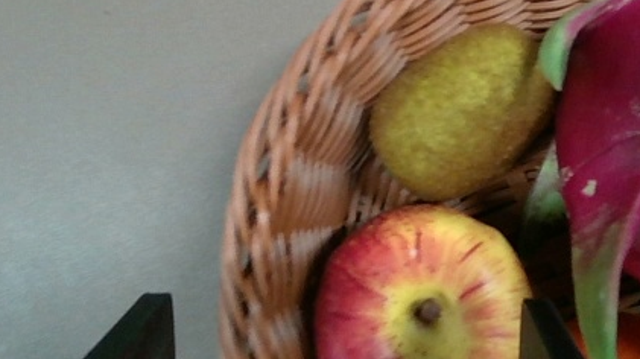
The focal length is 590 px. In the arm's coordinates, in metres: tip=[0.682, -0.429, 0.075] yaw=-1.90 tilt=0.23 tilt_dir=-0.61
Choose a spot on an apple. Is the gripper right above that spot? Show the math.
Apple: pixel (421, 292)
Spot straight below the gripper: (347, 329)
Gap right in the image ≈ 0.021 m
Gap up in the image ≈ 0.009 m
Image right, in the arm's axes = (cos(yaw), sin(yaw)) = (cos(-1.90), sin(-1.90)) = (-0.323, -0.946)
Image up, in the arm's axes = (-sin(yaw), cos(yaw)) = (0.946, -0.323)
Move = gap right · image right + gap up · image up = 0.021 · (-0.323, -0.946) + 0.009 · (0.946, -0.323) = (0.002, -0.023) m
Goal = tip + move = (0.682, -0.429) + (0.002, -0.023) = (0.684, -0.452) m
Length of the move = √(0.002² + (-0.023)²) = 0.023 m
Lined up (within 0.02 m)? 0.023 ≥ 0.02, so no
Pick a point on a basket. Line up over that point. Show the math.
Basket: pixel (310, 180)
Spot straight below the gripper: (347, 329)
Gap right in the image ≈ -0.011 m
Gap up in the image ≈ 0.043 m
Image right, in the arm's axes = (cos(yaw), sin(yaw)) = (cos(-1.90), sin(-1.90)) = (-0.323, -0.946)
Image up, in the arm's axes = (-sin(yaw), cos(yaw)) = (0.946, -0.323)
Move = gap right · image right + gap up · image up = -0.011 · (-0.323, -0.946) + 0.043 · (0.946, -0.323) = (0.044, -0.003) m
Goal = tip + move = (0.682, -0.429) + (0.044, -0.003) = (0.726, -0.432) m
Length of the move = √(0.044² + (-0.003)²) = 0.044 m
Lined up to begin with (within 0.02 m)? 0.044 ≥ 0.02, so no
